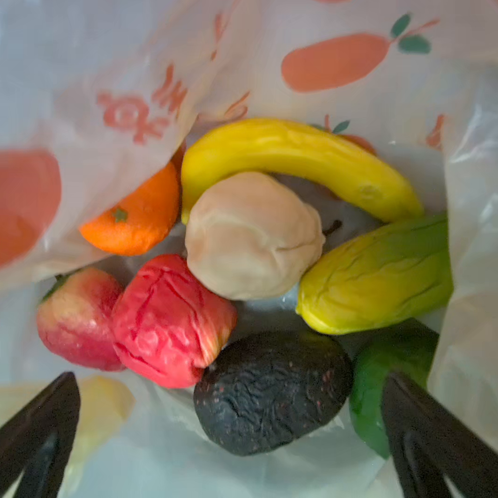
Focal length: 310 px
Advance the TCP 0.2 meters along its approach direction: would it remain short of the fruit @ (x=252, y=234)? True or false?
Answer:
False
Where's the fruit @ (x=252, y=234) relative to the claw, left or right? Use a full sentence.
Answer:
Relative to the gripper, the fruit @ (x=252, y=234) is on the right.
